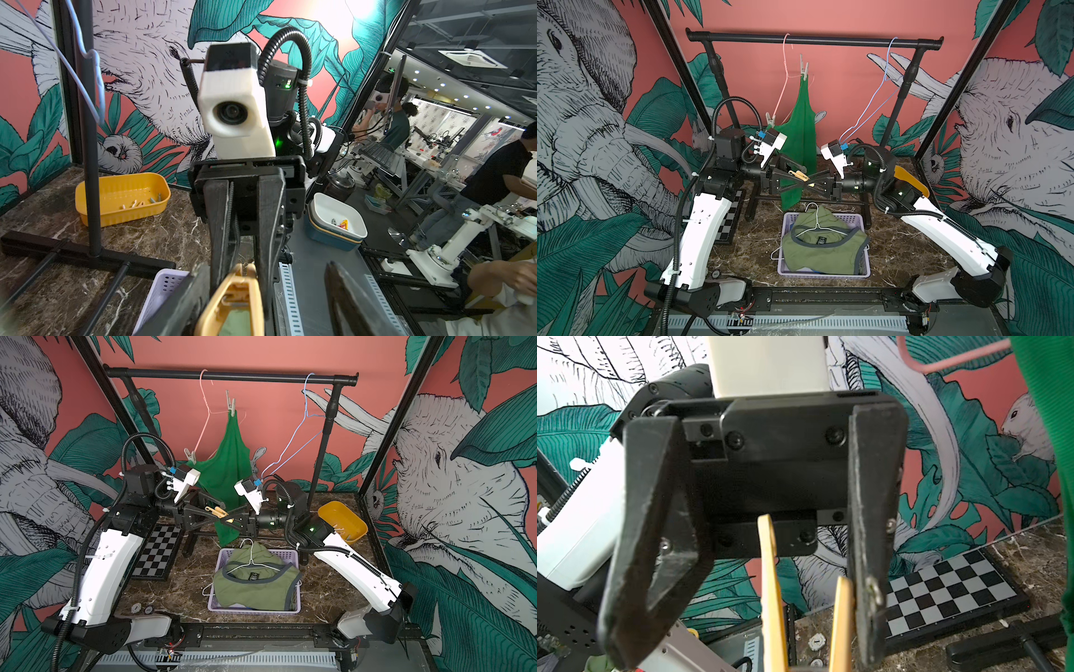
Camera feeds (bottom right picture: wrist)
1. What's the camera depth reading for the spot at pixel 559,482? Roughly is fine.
59 cm
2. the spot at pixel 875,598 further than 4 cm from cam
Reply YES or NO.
YES
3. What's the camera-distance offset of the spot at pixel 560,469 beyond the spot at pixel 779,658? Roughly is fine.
51 cm
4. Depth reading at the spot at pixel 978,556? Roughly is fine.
63 cm
